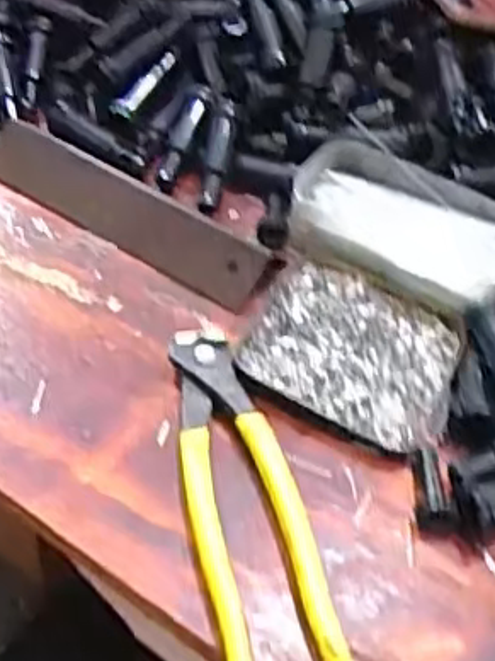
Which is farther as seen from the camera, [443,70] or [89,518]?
[443,70]

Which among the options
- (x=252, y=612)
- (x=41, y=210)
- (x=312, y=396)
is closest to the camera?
(x=252, y=612)

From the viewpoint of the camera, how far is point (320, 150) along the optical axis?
0.54 m

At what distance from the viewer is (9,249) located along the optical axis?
51.4 centimetres

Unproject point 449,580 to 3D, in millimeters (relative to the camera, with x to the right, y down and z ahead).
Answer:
(85, 104, 426)

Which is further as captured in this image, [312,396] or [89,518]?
[312,396]

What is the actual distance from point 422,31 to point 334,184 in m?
0.12

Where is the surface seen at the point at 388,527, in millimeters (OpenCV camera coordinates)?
(61, 85, 437)

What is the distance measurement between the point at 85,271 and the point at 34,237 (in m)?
0.04

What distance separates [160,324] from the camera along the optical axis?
49.5cm

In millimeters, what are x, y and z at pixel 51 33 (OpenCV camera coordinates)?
(-123, -187, 588)

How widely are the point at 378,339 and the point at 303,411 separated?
64 millimetres

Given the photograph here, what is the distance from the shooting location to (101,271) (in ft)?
1.70

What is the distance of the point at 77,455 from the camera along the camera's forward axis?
1.436 ft

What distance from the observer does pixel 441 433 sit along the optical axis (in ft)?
1.52

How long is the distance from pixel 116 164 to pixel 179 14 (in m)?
0.12

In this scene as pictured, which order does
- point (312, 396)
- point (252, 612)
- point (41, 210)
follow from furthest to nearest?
point (41, 210) → point (312, 396) → point (252, 612)

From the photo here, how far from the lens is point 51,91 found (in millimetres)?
575

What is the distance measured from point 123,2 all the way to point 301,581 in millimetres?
381

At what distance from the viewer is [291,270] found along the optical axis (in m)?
0.52

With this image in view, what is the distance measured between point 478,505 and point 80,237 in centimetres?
24.9

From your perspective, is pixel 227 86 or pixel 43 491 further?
pixel 227 86

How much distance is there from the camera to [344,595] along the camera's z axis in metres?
0.41
